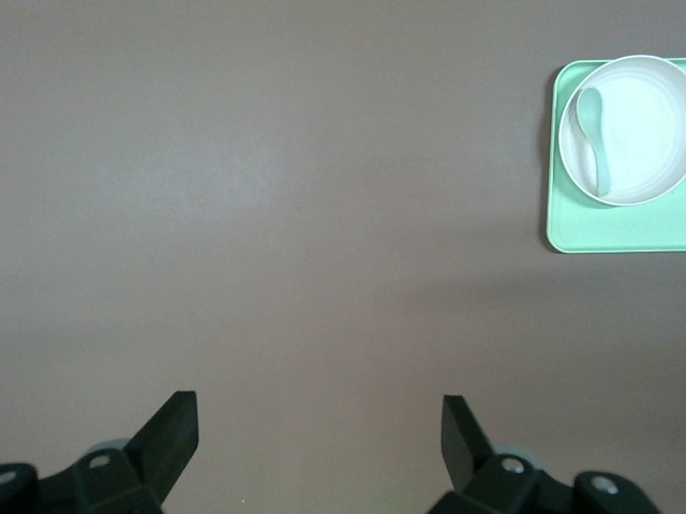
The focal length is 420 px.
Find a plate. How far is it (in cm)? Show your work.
Position in the image: (641, 88)
Edges: (622, 58), (622, 205)
Size in the image = 205 − 58 = 147 px
Actual size ≈ 19.8 cm
Depth = focal length × actual size ÷ size in the image = 420 × 19.8 ÷ 147 = 56.6 cm
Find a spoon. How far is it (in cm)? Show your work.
Position in the image: (590, 102)
Edges: (587, 88), (598, 196)
Size in the image = √((598 − 587)² + (196 − 88)²) = 109 px
Actual size ≈ 15.1 cm
Depth = focal length × actual size ÷ size in the image = 420 × 15.1 ÷ 109 = 58.2 cm
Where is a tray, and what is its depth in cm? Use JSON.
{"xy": [584, 225], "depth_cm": 60.0}
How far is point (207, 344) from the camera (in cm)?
62.9
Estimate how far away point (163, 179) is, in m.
0.596
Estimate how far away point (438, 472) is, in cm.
65.5
